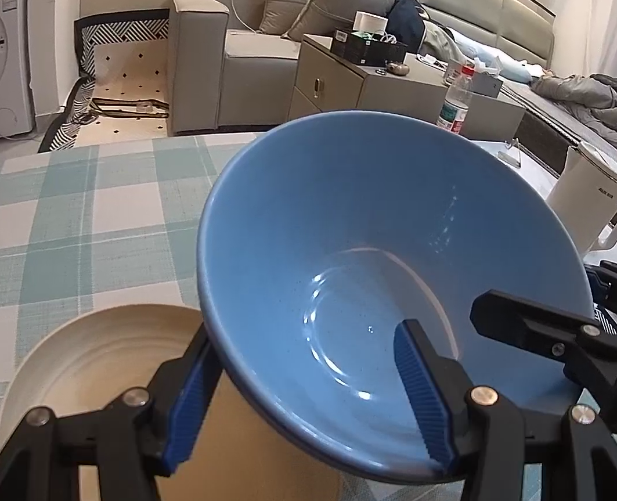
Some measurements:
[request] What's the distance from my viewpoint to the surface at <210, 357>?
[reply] around 10.2 centimeters
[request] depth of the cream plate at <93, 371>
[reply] around 19.8 centimeters
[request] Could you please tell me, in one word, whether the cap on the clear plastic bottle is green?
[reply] Red.
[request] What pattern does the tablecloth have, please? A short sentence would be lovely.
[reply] The tablecloth has a checked pattern.
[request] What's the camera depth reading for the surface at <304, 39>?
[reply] around 101.1 centimeters
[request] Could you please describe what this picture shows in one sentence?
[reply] Black gripper jaws with blue pads are at a tilted blue bowl above a table with a cream plate, with a sofa, a cabinet and bedding in the room behind.
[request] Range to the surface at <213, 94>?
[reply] around 124.5 centimeters
